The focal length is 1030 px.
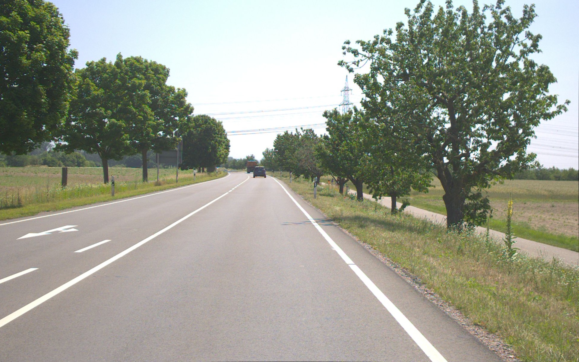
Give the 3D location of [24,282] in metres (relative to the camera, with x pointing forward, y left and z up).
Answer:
(13.50, 3.43, -1.37)

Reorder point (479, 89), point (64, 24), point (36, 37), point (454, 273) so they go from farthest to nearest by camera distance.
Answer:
point (64, 24)
point (36, 37)
point (479, 89)
point (454, 273)

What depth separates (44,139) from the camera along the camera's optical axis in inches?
1462

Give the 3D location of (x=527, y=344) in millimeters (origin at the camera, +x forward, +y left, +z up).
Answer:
(8727, -2026, -1400)

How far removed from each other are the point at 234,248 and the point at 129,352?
10.7m

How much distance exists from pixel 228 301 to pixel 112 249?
760cm

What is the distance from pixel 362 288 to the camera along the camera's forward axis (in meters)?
13.0

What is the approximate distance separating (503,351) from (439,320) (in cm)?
161

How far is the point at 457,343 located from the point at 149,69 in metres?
60.6

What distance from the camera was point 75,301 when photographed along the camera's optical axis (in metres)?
11.5

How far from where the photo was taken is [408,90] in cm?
3056

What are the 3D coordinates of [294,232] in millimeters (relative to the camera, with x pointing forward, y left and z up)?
(23813, -162, -1254)

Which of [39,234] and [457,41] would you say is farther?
[457,41]

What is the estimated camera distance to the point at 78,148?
66475 millimetres

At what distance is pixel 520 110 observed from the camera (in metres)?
30.6

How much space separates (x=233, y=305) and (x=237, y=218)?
1845 cm

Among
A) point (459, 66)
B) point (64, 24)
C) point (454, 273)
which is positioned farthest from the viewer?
point (64, 24)

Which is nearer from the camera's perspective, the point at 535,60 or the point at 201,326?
the point at 201,326

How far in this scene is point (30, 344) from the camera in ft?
29.0

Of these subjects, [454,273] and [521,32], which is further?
[521,32]

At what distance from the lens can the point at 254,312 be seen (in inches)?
428

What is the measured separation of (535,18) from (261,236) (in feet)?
36.2

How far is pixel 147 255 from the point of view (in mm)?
17425
